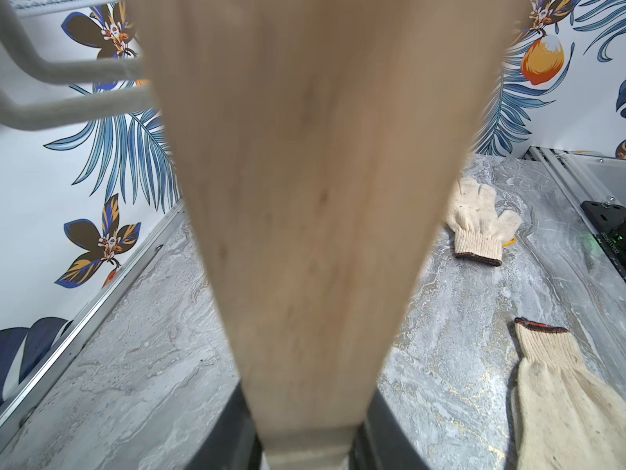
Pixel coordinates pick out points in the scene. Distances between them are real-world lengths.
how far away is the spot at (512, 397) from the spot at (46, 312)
Roughly 542 mm in a straight line.
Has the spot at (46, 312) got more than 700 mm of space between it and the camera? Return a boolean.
False
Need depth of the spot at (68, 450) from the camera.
254 mm from the camera.
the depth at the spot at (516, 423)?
279 mm, roughly.
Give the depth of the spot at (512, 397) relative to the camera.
Approximately 294 mm.
